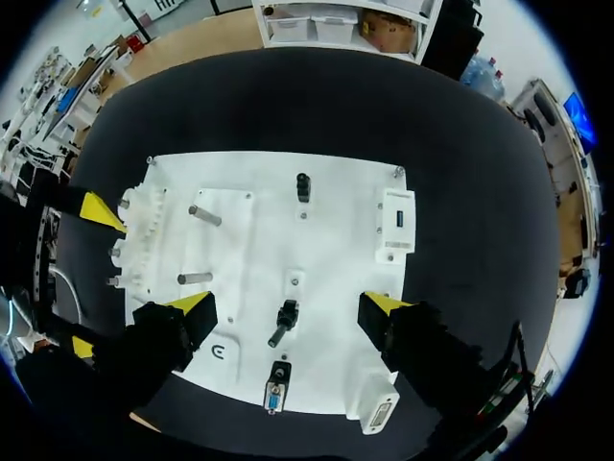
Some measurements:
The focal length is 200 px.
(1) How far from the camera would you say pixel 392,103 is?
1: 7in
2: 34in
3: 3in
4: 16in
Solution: 1
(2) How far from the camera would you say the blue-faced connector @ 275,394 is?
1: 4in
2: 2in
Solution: 1
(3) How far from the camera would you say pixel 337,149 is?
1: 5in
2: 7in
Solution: 2
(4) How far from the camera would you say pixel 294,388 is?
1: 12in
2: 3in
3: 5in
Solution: 3
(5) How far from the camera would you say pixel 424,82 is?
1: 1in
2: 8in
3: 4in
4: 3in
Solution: 2
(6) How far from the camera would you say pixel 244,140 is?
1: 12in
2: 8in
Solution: 2
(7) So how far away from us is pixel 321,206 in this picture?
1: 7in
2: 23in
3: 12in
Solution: 1
